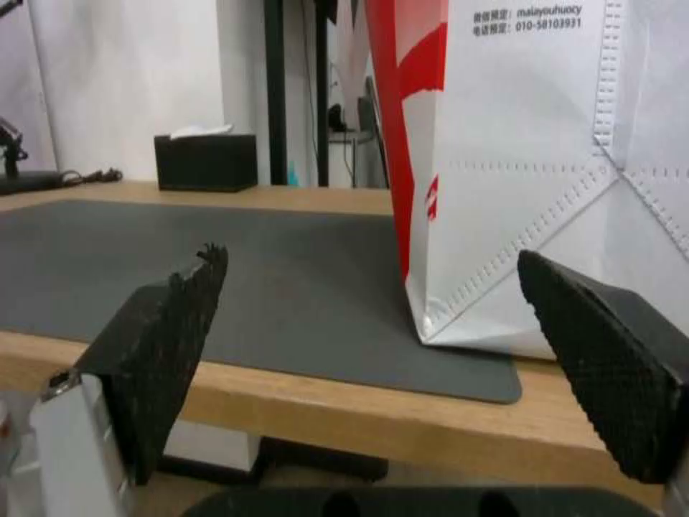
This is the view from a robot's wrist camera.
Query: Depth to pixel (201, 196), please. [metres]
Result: 0.749 m
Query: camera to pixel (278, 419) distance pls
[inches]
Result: 9.6 in
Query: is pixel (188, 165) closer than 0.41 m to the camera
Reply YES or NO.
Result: NO
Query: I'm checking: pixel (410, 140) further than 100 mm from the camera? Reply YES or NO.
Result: YES
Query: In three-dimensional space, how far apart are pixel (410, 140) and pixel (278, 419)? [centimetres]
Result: 18.0 cm
